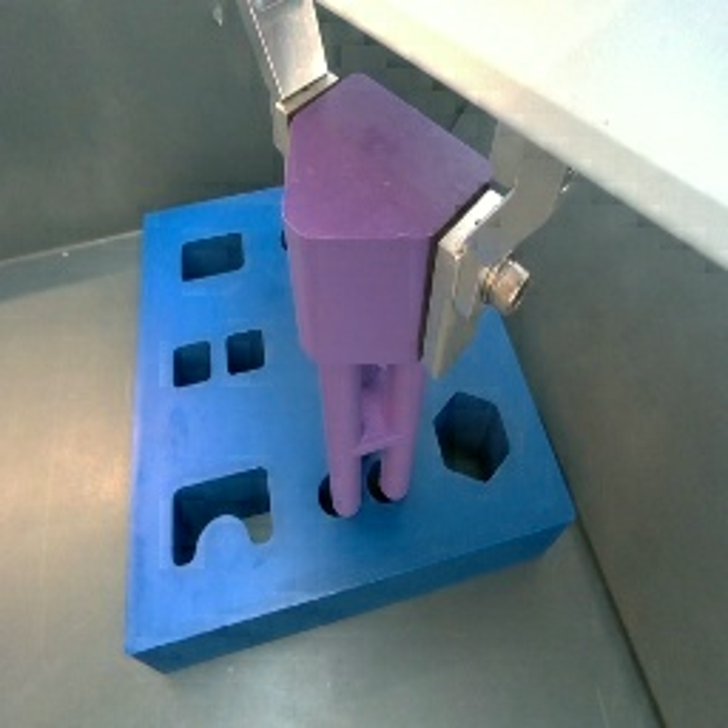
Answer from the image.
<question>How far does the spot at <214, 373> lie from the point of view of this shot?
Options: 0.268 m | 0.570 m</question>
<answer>0.268 m</answer>
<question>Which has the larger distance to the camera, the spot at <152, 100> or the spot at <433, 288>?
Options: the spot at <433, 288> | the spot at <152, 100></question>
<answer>the spot at <152, 100></answer>
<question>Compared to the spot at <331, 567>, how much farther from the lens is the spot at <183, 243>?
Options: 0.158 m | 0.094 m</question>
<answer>0.094 m</answer>
